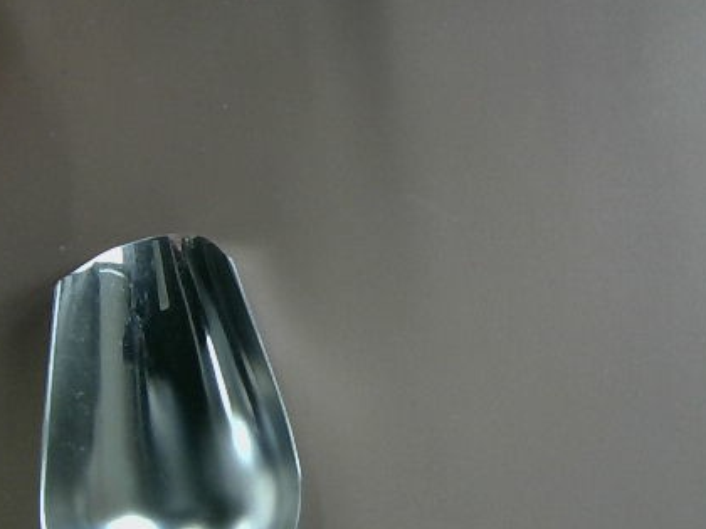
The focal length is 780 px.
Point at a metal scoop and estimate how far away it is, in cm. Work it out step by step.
Position in the image: (167, 455)
Edge pixels: (42, 437), (293, 437)
Apparent span = 293 - 42 = 251 px
True span ~ 9.3 cm
Depth = focal length * true span / apparent span = 780 * 9.3 / 251 = 28.9 cm
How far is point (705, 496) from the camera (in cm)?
32.7
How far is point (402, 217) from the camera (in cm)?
32.0
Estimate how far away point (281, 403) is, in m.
0.297
